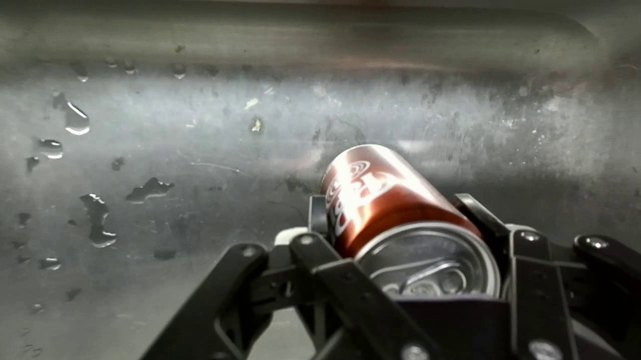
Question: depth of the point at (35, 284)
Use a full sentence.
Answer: Judging by eye, the point at (35, 284) is 22.0 centimetres from the camera.

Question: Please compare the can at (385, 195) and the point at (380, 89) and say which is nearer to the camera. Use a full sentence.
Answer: The can at (385, 195) and the point at (380, 89) differ in depth, and the closer of them is the can at (385, 195).

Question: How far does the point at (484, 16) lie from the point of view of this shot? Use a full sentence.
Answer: The point at (484, 16) lies at roughly 19.6 centimetres from the camera.

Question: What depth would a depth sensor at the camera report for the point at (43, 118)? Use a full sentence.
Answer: The point at (43, 118) lies at roughly 20.2 centimetres from the camera.

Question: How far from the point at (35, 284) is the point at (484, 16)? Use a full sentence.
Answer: A straight line from the point at (484, 16) to the point at (35, 284) would be 30.1 centimetres long.

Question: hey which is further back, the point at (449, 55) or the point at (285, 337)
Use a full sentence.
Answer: Depth comparison of the point at (449, 55) and the point at (285, 337): the farther is the point at (285, 337).

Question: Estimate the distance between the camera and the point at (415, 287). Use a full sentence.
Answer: In this image, the depth of the point at (415, 287) is roughly 12.9 centimetres.

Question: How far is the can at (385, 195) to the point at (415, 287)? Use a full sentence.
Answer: The segment joining the can at (385, 195) and the point at (415, 287) has a length of 3.5 centimetres.

